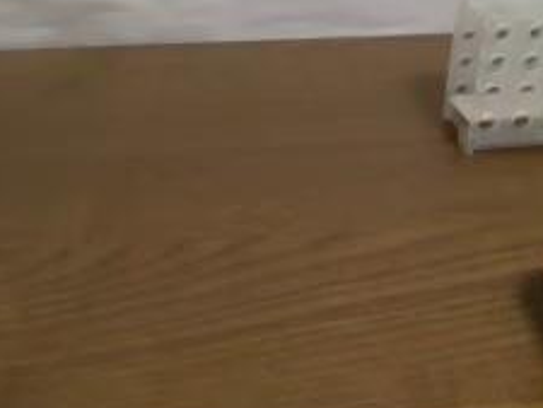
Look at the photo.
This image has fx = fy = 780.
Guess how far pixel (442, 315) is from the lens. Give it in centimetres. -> Approx. 37.0 cm.
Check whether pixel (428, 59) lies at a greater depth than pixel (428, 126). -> Yes.
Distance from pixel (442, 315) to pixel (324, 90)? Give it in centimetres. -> Approx. 23.5 cm.
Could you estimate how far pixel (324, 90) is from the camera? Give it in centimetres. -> Approx. 56.0 cm.
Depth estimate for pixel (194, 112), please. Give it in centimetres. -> Approx. 52.9 cm.
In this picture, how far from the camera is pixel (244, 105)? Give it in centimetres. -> Approx. 54.0 cm.
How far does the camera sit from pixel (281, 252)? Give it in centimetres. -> Approx. 40.6 cm.
